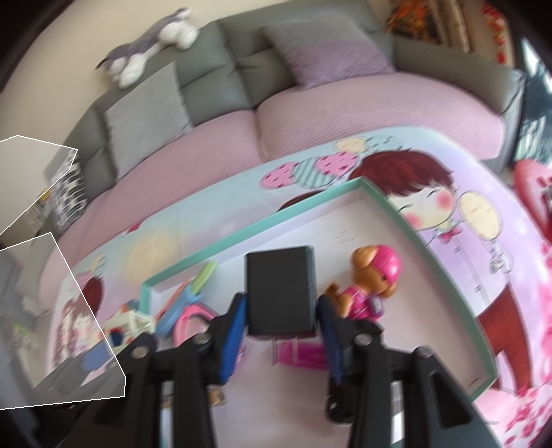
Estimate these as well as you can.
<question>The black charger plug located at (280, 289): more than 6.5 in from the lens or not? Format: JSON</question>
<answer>{"value": false}</answer>
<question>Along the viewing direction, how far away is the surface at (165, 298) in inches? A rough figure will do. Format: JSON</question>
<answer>{"value_in": 9}</answer>
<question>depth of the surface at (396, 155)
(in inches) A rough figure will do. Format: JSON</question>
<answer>{"value_in": 10}</answer>
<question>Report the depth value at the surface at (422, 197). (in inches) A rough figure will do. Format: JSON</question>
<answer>{"value_in": 8}</answer>
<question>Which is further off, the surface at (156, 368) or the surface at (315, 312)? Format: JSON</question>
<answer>{"value": "surface at (315, 312)"}</answer>
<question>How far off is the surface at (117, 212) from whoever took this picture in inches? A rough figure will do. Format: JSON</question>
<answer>{"value_in": 19}</answer>
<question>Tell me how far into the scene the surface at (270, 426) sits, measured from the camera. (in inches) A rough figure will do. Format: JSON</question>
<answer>{"value_in": 5}</answer>
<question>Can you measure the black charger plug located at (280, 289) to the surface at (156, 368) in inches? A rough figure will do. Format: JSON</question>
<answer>{"value_in": 3}</answer>
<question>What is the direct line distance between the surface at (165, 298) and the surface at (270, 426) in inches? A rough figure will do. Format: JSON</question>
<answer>{"value_in": 7}</answer>
